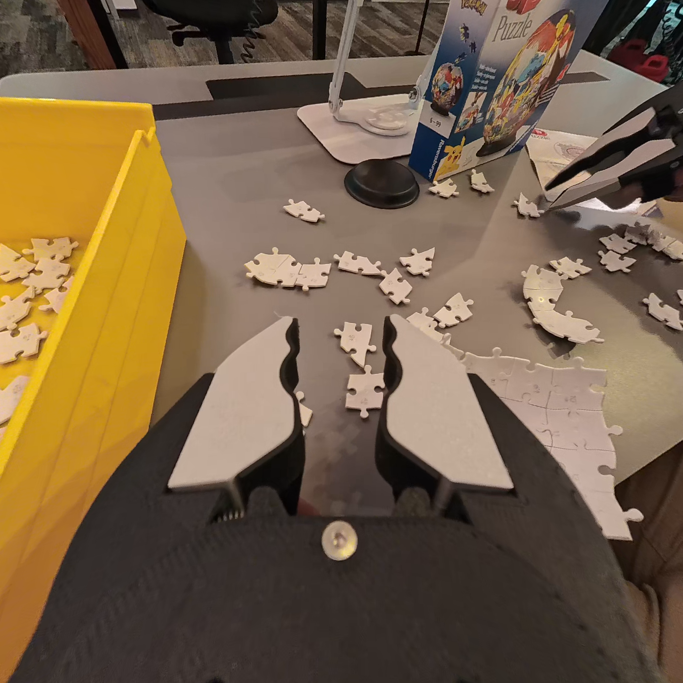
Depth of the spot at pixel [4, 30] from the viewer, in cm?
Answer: The depth is 217 cm.
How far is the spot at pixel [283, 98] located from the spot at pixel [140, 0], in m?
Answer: They're about 4.12 m apart.
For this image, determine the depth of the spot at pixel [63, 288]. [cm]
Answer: The camera is 23 cm from the spot at pixel [63, 288].
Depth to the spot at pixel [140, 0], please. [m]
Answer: The camera is 2.75 m from the spot at pixel [140, 0].
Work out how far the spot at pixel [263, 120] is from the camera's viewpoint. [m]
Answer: 0.41 m, roughly.
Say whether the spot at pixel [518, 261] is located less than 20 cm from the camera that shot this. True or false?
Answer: False
